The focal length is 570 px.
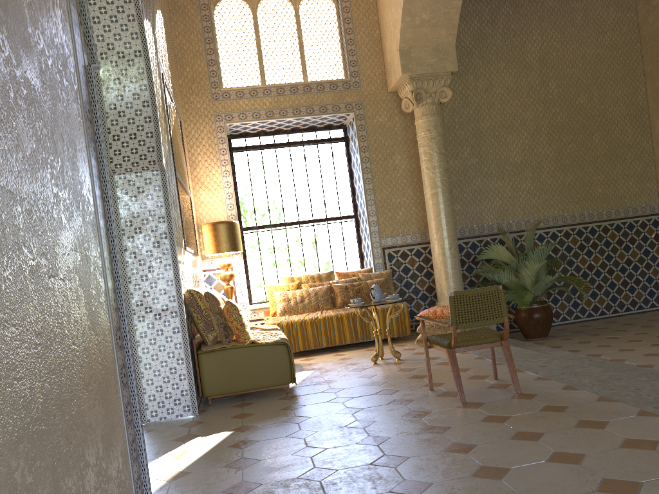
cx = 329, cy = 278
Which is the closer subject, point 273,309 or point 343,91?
point 273,309

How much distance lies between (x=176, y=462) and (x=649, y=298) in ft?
40.4

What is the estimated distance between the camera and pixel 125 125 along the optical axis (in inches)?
275

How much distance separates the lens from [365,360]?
381 inches

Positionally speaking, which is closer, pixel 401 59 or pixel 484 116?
pixel 401 59

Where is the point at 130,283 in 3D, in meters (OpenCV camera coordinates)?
(-2.45, 0.06, 7.03)

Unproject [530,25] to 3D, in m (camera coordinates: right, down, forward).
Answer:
(4.65, -5.86, 13.18)

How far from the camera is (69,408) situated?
248cm

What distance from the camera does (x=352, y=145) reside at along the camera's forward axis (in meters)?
13.1

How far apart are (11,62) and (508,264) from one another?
11.2 m

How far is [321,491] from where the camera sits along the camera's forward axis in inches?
165

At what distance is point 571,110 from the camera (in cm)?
1332

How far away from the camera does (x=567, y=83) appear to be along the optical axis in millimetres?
13313

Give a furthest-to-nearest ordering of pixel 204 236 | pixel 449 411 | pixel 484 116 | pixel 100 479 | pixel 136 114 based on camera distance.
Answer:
1. pixel 484 116
2. pixel 204 236
3. pixel 136 114
4. pixel 449 411
5. pixel 100 479

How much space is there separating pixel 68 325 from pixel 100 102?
5.19 m

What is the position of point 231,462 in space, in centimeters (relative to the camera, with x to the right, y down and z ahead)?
(-88, 165, 512)

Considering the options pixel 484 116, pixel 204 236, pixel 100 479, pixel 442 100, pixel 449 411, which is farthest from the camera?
pixel 484 116

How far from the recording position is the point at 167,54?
1006 centimetres

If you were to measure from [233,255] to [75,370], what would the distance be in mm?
9606

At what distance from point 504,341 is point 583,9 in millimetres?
10655

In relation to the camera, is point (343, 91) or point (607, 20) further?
point (607, 20)

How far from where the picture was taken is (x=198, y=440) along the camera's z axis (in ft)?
19.7

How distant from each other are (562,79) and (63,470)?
1387 cm
